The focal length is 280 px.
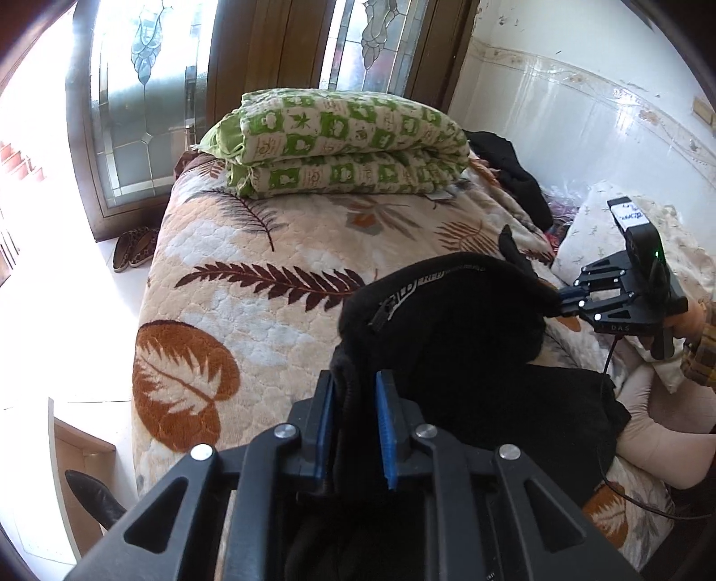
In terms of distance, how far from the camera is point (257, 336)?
241 millimetres

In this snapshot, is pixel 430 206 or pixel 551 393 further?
pixel 430 206

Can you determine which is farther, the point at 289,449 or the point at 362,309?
the point at 362,309

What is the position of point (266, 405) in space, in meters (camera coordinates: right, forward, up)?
(-0.069, 0.202, -0.079)

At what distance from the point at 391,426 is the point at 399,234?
352mm

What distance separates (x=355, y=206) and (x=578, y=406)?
0.441 metres

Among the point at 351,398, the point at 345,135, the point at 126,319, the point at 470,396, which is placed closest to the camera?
the point at 351,398

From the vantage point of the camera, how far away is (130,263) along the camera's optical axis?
77.5 centimetres

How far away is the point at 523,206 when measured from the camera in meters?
0.518

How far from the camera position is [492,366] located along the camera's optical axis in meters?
0.244

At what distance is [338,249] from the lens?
340 millimetres

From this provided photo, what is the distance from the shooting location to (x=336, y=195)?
437 mm

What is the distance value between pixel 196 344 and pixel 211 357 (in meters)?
0.023

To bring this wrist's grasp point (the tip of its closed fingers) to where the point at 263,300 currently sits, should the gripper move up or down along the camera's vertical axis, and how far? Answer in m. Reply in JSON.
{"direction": "up", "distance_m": 0.042}

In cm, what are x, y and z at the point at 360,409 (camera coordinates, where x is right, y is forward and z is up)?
(0.4, 12.9, -5.0)

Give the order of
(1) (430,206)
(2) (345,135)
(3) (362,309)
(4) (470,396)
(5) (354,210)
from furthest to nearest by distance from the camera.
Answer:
1. (1) (430,206)
2. (5) (354,210)
3. (2) (345,135)
4. (4) (470,396)
5. (3) (362,309)

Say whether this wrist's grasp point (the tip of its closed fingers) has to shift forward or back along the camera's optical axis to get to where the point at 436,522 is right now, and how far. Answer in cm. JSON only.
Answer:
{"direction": "back", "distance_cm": 8.3}

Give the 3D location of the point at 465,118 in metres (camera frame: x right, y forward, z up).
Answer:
(0.526, 0.993, 0.890)

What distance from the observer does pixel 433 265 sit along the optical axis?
199mm

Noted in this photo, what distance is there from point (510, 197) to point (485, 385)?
0.504 m

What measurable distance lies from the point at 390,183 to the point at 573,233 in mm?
389

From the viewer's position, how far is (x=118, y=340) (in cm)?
60.3

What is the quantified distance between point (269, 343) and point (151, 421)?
13.4cm

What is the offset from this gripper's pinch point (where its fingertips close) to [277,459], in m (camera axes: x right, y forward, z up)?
(-0.021, -0.065, -0.007)

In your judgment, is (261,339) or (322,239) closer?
(261,339)

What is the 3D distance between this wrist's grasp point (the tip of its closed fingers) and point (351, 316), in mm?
40

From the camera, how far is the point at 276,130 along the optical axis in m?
0.283
